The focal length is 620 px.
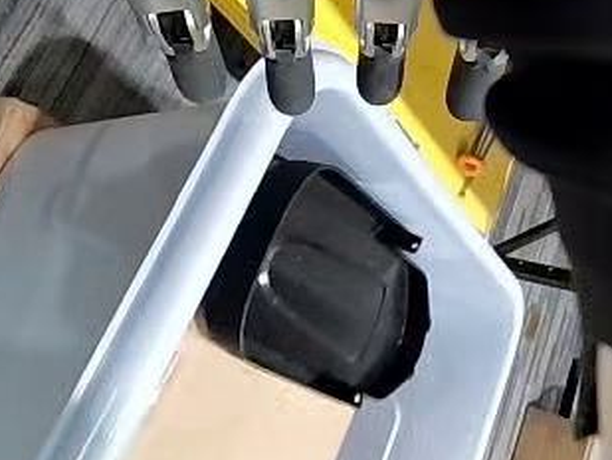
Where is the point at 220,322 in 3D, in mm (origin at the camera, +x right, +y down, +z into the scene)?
(-49, 53, 355)

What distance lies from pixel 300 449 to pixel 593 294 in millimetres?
404

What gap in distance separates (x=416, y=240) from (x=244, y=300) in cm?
15.5

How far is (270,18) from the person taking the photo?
15.3 cm

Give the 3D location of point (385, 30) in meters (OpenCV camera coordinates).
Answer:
(0.020, -0.050, 0.156)

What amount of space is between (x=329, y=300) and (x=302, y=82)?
0.824 feet

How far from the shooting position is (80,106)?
638 millimetres

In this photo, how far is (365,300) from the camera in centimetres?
44.7

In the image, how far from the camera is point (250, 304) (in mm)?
362

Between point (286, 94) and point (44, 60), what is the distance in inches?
19.64

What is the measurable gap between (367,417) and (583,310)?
1.683ft

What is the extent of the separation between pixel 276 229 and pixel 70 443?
16.8 centimetres

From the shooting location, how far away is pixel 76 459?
0.792ft

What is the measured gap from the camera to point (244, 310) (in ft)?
1.178

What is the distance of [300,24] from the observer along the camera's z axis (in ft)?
0.515

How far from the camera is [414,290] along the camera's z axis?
491 mm

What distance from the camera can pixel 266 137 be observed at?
276 mm

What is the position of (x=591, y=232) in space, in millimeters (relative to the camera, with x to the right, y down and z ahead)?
(29, 0, 62)
